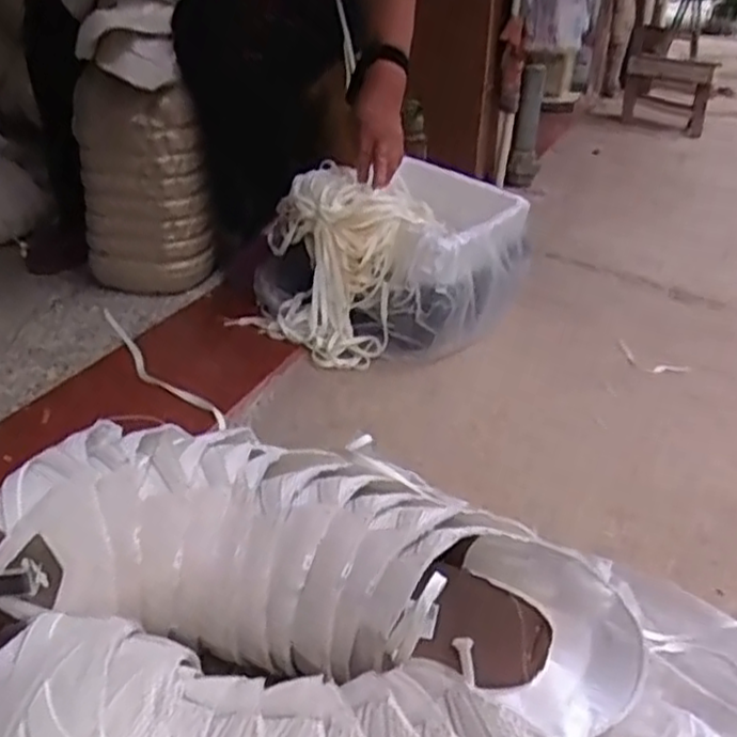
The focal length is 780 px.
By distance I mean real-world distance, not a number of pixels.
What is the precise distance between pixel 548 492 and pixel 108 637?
535mm

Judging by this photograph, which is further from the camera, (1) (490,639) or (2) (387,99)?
(2) (387,99)

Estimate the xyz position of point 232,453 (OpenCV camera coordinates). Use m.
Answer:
(-0.105, 0.065, 0.603)

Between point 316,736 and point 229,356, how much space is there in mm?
672

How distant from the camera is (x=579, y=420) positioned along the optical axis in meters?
1.008

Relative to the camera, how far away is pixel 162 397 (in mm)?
886

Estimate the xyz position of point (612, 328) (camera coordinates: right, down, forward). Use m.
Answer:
(0.378, -0.062, 1.213)

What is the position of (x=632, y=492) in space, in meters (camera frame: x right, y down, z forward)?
(0.300, 0.141, 0.888)

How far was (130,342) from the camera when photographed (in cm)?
101.4

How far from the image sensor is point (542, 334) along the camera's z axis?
1.163 metres

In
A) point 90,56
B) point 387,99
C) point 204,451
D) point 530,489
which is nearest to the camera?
point 204,451

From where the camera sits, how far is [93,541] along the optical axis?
0.514 metres

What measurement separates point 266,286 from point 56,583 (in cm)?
64.7

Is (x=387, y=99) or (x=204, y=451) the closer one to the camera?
(x=204, y=451)

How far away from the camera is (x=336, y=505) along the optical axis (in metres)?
0.571

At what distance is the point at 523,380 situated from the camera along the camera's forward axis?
1037 mm

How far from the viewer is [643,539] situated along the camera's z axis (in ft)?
2.741

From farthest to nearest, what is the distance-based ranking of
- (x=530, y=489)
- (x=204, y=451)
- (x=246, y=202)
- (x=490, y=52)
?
(x=490, y=52) > (x=246, y=202) > (x=530, y=489) > (x=204, y=451)

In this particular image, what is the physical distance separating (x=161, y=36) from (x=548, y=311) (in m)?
0.683

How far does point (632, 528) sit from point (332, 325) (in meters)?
0.444

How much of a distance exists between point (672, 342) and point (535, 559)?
74.5 centimetres

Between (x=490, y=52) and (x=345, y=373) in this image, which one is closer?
(x=345, y=373)

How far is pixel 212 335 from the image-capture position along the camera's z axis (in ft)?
3.442
